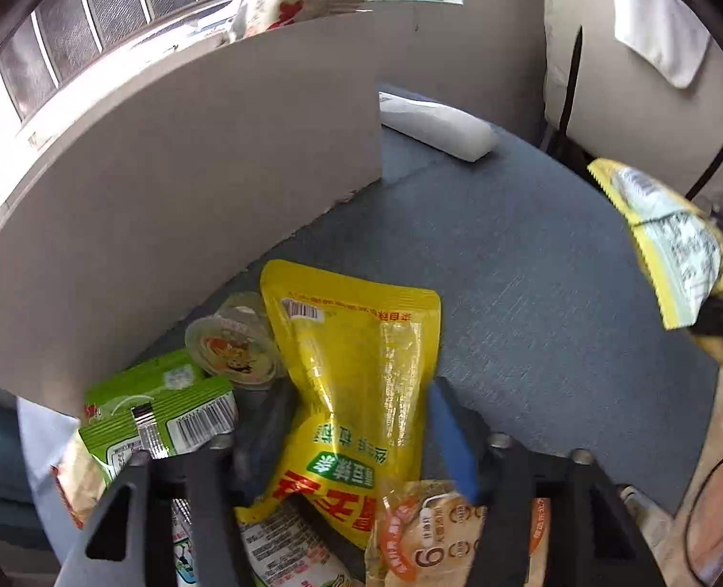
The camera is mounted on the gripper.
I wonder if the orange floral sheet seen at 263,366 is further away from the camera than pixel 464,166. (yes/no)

I don't see an orange floral sheet.

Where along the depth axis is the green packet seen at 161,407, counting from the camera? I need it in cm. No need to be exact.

around 10 centimetres

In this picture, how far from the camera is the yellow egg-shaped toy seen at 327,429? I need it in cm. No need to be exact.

I can't see the yellow egg-shaped toy here.

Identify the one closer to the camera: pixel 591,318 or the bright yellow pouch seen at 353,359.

the bright yellow pouch seen at 353,359

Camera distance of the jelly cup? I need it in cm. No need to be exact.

around 11 centimetres

